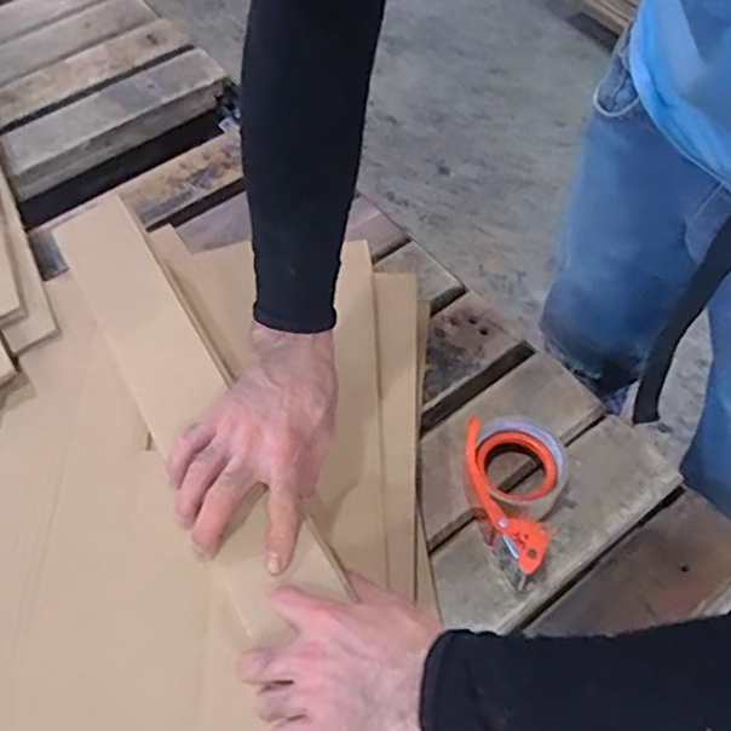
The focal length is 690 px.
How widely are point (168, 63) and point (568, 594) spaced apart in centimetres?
86.8

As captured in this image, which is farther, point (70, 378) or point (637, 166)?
point (70, 378)

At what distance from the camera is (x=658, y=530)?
0.62m

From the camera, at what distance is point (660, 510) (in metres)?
0.64

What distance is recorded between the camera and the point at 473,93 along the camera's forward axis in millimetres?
1746

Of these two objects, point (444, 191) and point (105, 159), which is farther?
point (444, 191)

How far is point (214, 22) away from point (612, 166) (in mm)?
1745

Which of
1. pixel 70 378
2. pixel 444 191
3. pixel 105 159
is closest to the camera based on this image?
pixel 70 378

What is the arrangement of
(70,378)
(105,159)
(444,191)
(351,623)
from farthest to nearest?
(444,191) > (105,159) > (70,378) > (351,623)

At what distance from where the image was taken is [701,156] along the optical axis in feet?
1.68

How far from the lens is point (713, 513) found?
1.992ft

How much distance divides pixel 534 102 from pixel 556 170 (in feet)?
0.86

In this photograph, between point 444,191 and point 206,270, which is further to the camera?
point 444,191

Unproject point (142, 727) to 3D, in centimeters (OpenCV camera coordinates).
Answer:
(-16.2, 26.4, 50.0)

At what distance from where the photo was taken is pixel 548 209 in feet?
5.08

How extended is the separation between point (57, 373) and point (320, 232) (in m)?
0.34

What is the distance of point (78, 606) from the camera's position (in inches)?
21.61

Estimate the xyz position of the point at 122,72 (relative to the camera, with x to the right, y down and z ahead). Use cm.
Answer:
(-34.9, -42.2, 98.8)

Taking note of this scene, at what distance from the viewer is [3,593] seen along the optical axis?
552 mm

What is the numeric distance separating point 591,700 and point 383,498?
278mm

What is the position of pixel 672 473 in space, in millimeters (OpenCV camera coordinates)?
(285, 101, 639)

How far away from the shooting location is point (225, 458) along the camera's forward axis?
482 millimetres

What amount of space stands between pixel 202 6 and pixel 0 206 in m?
1.52
